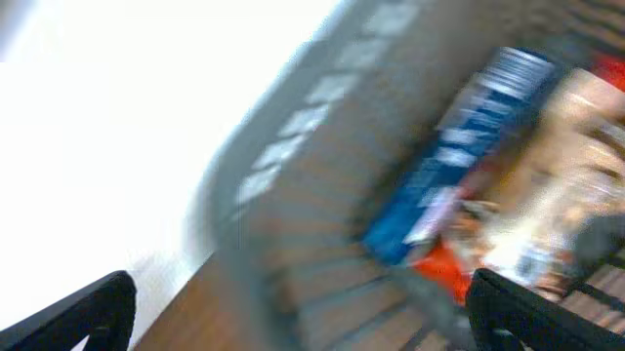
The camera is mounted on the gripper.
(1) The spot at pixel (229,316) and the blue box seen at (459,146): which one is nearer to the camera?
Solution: blue box seen at (459,146)
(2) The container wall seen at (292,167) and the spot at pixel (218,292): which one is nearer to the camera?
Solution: container wall seen at (292,167)
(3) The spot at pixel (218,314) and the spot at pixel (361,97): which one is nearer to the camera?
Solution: spot at pixel (361,97)
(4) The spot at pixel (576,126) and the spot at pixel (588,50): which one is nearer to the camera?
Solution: spot at pixel (576,126)
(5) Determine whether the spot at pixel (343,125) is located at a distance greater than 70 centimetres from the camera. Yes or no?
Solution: no
